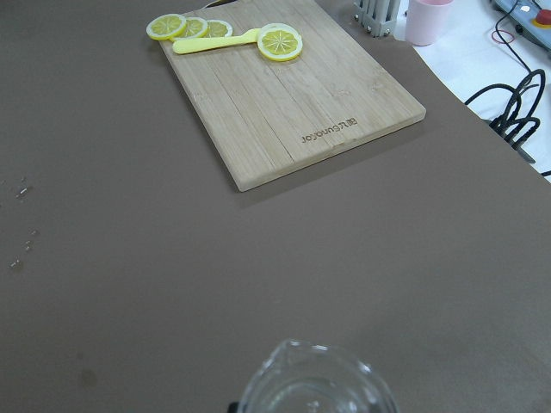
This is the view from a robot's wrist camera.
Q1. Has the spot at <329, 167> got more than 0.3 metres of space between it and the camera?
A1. yes

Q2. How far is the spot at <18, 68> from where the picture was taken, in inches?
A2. about 21.7 inches

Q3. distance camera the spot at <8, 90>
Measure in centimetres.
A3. about 52.5 centimetres

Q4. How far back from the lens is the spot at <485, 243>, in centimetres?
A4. about 38.6 centimetres

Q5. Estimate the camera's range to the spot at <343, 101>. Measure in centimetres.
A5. about 47.7 centimetres

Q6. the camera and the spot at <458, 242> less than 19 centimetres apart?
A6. no

